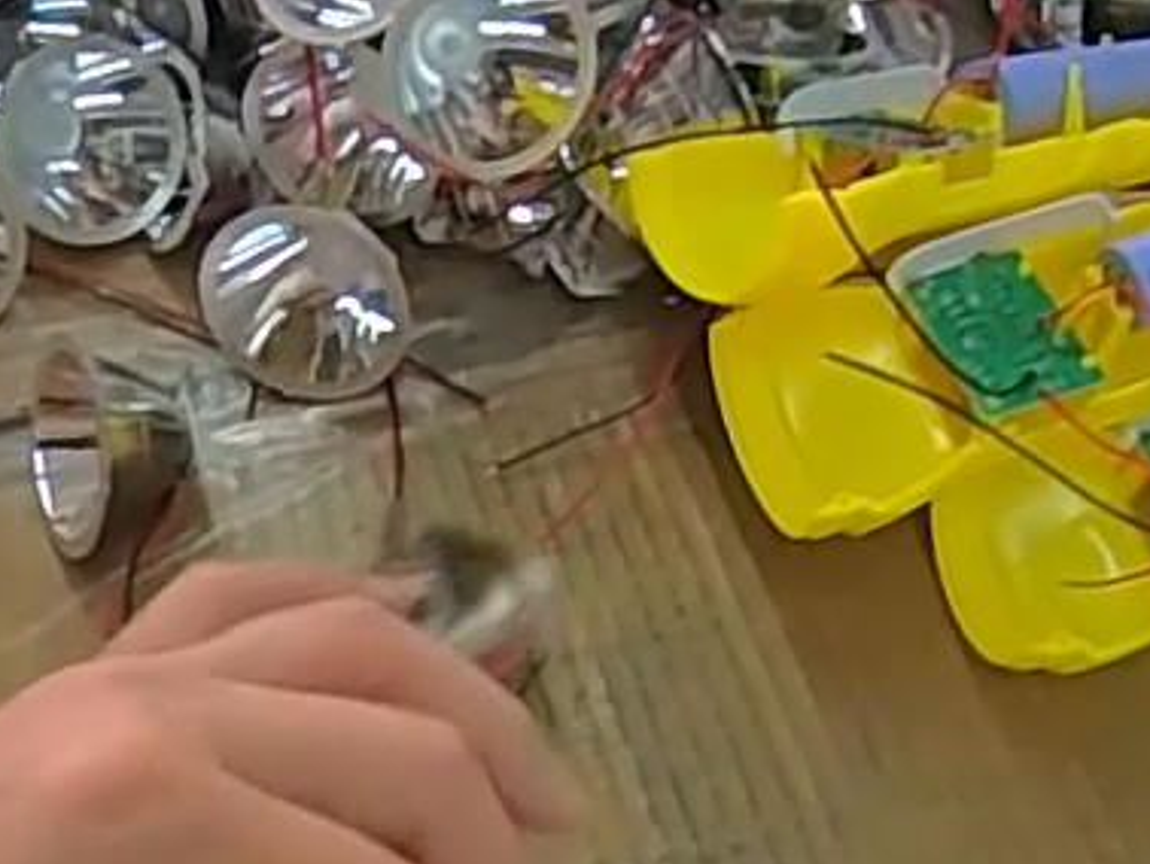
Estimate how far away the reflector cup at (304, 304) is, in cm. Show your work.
Edge pixels: (198, 304), (409, 304)
True size ≈ 4.4 cm
Apparent size = 409 − 198 = 211 px
Focal length ≈ 1700 px
Depth = focal length × true size / apparent size = 1700 × 4.4 / 211 = 35.5 cm
